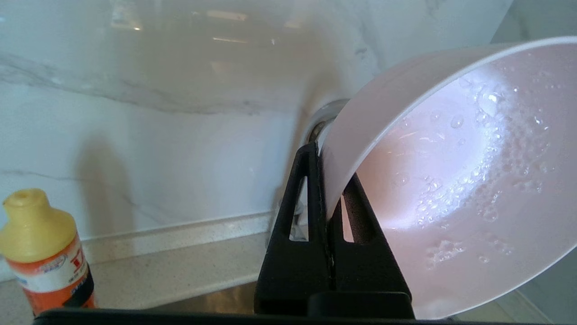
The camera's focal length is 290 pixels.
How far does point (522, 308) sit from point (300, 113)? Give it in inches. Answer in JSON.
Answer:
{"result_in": 22.7}
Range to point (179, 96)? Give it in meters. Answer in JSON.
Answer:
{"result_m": 0.397}
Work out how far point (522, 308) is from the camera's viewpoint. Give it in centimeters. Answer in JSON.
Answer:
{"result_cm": 56.8}
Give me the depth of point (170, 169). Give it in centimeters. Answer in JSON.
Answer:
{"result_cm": 45.3}
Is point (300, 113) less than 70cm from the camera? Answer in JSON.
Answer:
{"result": true}
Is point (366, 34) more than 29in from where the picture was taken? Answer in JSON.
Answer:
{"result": false}
